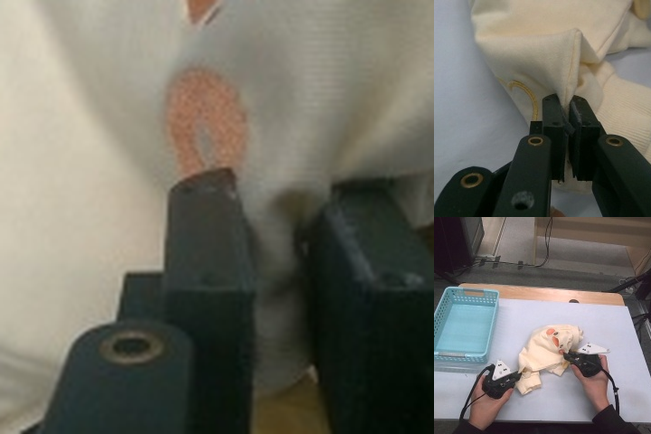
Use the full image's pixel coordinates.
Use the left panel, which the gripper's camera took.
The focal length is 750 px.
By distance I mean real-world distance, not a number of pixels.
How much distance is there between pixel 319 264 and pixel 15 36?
0.266 ft

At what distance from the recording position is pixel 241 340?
0.078 meters

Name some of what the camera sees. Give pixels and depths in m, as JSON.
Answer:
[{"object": "orange patches", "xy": [206, 117], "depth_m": 0.101}]

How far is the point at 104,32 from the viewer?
4.92 inches

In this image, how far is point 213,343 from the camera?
0.256 feet

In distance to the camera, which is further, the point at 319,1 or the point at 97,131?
the point at 97,131

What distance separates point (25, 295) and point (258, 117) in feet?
0.140

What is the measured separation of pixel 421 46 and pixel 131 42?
0.048m

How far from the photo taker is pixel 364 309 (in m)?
0.077

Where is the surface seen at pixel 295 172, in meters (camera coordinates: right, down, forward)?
(0.010, -0.005, 0.093)

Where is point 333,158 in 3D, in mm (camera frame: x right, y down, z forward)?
(15, -7, 94)

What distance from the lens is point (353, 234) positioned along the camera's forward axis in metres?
0.085

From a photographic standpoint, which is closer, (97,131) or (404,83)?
(404,83)

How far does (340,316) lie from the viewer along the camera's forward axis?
84 millimetres

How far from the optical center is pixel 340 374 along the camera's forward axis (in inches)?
3.37

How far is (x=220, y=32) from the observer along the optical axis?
97 millimetres
